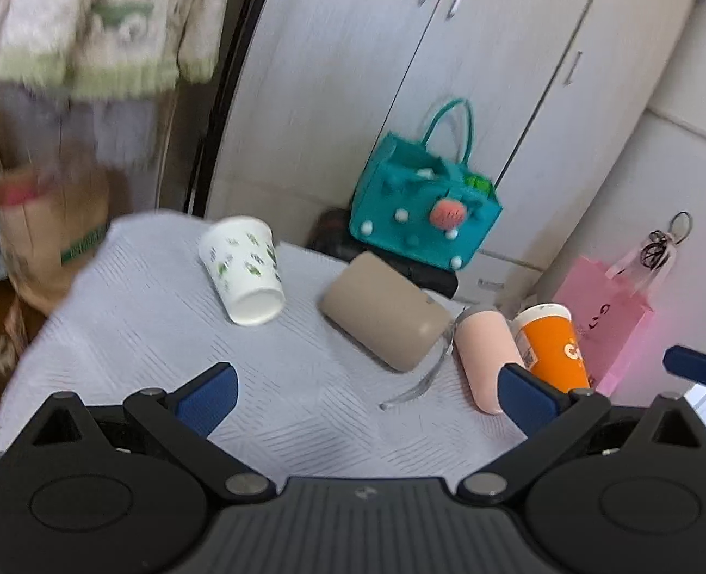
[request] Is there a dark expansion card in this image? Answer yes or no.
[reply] no
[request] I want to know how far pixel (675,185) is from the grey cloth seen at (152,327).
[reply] Estimated: 1.162 meters.
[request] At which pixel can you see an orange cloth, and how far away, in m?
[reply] I can't find the orange cloth in this picture.
